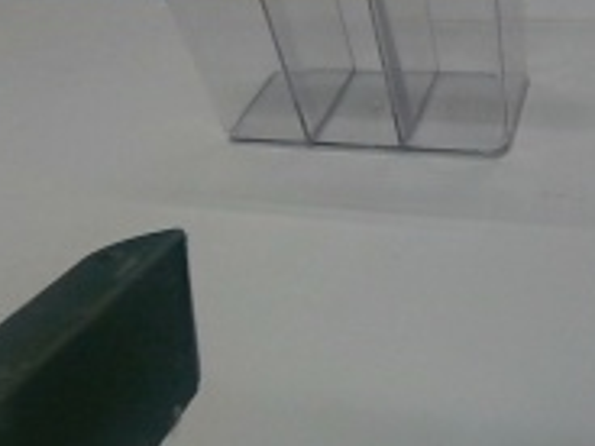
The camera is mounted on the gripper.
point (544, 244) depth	9.1 inches
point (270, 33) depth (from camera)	10.6 inches
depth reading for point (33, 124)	14.9 inches
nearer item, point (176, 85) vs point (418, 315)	point (418, 315)
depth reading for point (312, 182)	11.4 inches
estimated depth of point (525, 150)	10.6 inches
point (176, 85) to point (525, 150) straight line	7.4 inches
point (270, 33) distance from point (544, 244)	5.0 inches
